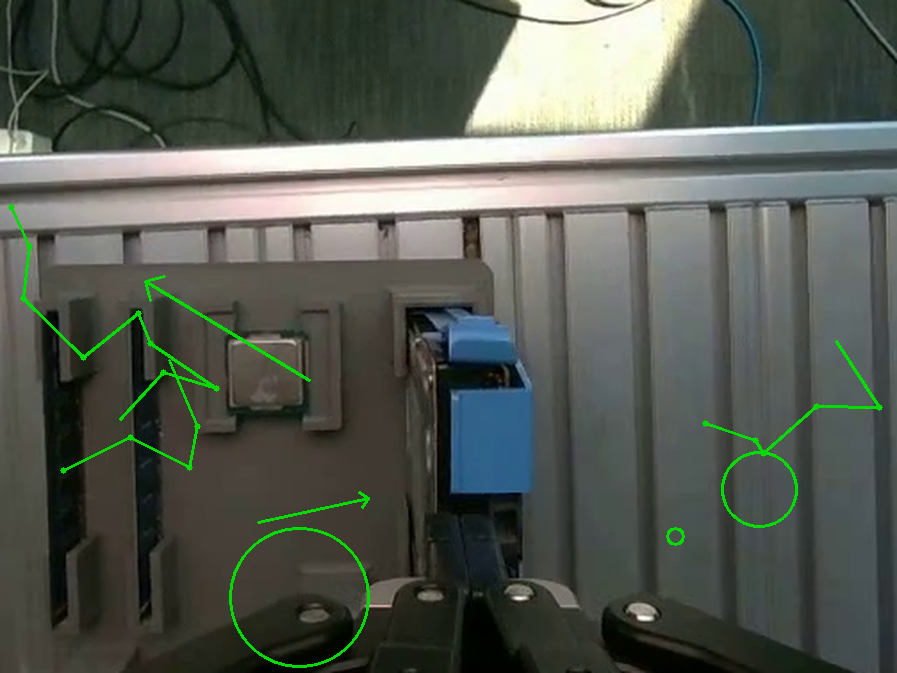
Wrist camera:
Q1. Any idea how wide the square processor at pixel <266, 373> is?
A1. 1.4in

